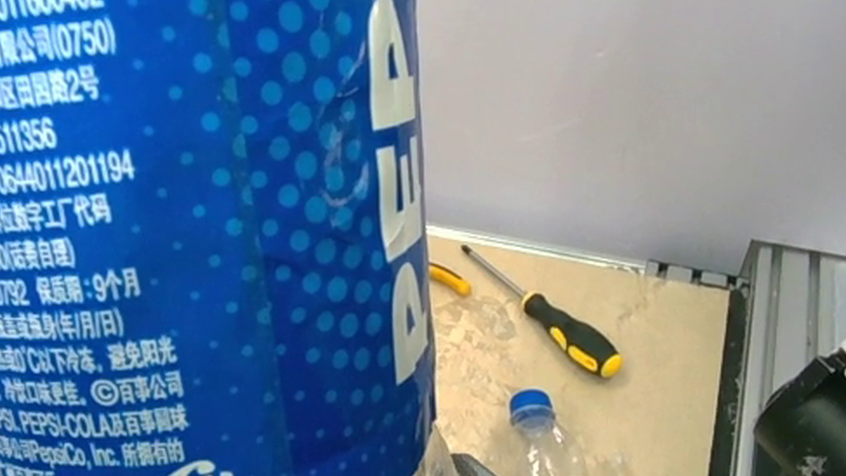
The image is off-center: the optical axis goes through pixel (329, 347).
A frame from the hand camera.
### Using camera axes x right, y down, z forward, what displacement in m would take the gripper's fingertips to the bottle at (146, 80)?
-0.007, -0.046, -0.087

